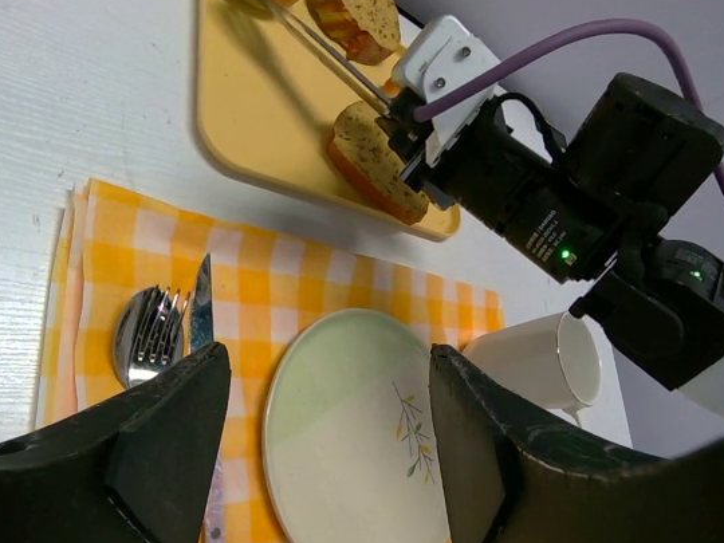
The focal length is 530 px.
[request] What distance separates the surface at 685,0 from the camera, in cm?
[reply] It's roughly 66.2 centimeters from the lens.
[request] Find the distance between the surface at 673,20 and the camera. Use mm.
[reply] I'd say 690 millimeters.
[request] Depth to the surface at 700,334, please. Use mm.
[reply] The camera is 292 millimeters from the surface at 700,334.
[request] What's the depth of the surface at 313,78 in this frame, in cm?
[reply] Estimated at 48.9 centimeters.
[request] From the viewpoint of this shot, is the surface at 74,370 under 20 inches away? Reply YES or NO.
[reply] YES
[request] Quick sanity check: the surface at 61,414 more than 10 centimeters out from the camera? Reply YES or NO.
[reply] YES
